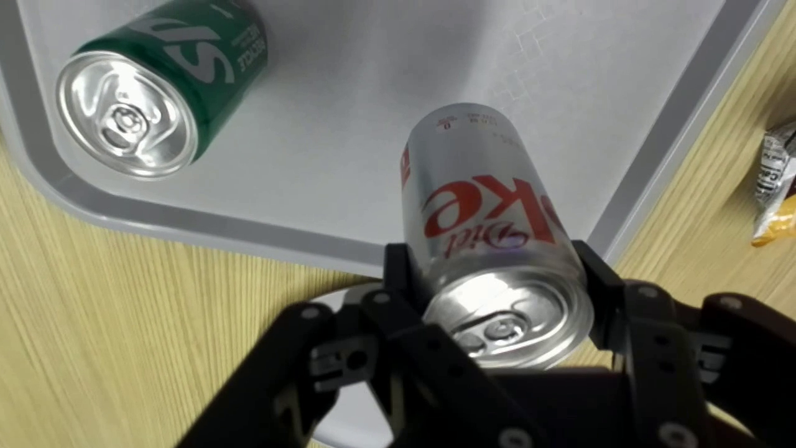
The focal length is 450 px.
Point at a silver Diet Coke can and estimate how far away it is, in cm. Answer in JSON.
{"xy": [485, 218], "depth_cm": 13.9}
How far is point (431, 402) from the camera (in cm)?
8.1
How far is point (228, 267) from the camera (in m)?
0.366
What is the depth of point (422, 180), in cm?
16.8
